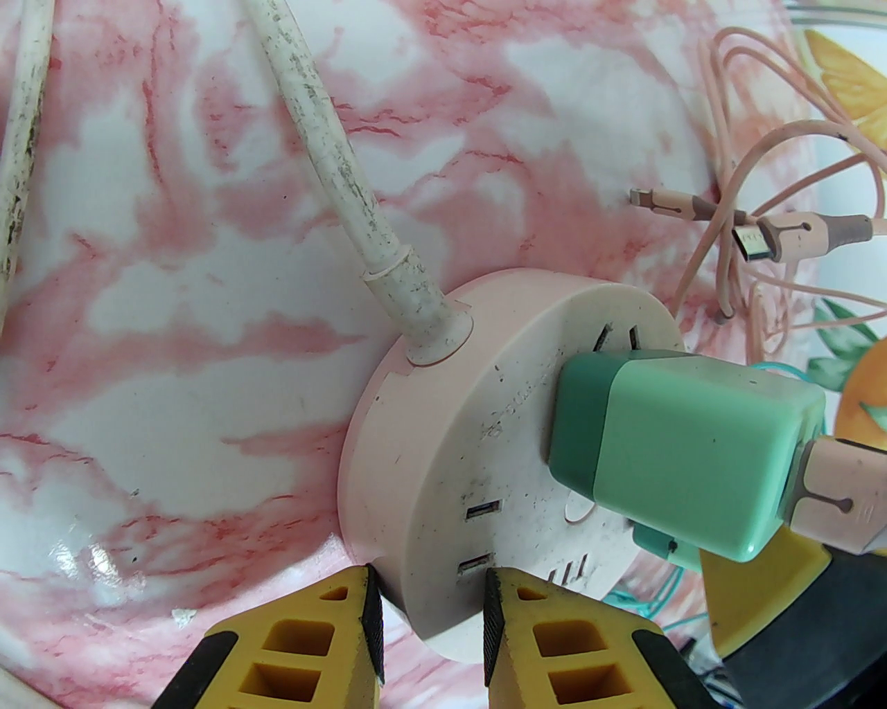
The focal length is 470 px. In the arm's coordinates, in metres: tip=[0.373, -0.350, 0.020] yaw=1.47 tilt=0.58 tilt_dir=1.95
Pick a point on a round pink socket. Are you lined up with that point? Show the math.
Round pink socket: at (485, 443)
Where the gripper would land: (405, 571)
Offset right in the picture ~ 0.009 m
Offset up in the picture ~ 0.033 m
Picture right, in the arm's axes = (cos(yaw), sin(yaw)) = (cos(1.47), sin(1.47)) = (0.101, 0.995)
Picture up, in the arm's axes = (-sin(yaw), cos(yaw)) = (-0.995, 0.101)
Move = offset right * picture right + offset up * picture up = 0.009 * (0.101, 0.995) + 0.033 * (-0.995, 0.101) = (-0.032, 0.012) m
Goal = tip + move = (0.373, -0.350) + (-0.032, 0.012) = (0.341, -0.338) m
Distance to move = sqrt((-0.032)**2 + 0.012**2) = 0.034 m
Lined up (within 0.02 m)? 0.034 >= 0.02, so no
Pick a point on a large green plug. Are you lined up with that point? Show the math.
Large green plug: at (678, 451)
Where the gripper would land: (405, 571)
Offset right in the picture ~ 0.028 m
Offset up in the picture ~ 0.036 m
Picture right, in the arm's axes = (cos(yaw), sin(yaw)) = (cos(1.47), sin(1.47)) = (0.101, 0.995)
Picture up, in the arm's axes = (-sin(yaw), cos(yaw)) = (-0.995, 0.101)
Move = offset right * picture right + offset up * picture up = 0.028 * (0.101, 0.995) + 0.036 * (-0.995, 0.101) = (-0.033, 0.031) m
Goal = tip + move = (0.373, -0.350) + (-0.033, 0.031) = (0.340, -0.319) m
Distance to move = sqrt((-0.033)**2 + 0.031**2) = 0.045 m
Lined up (within 0.02 m)? 0.045 >= 0.02, so no
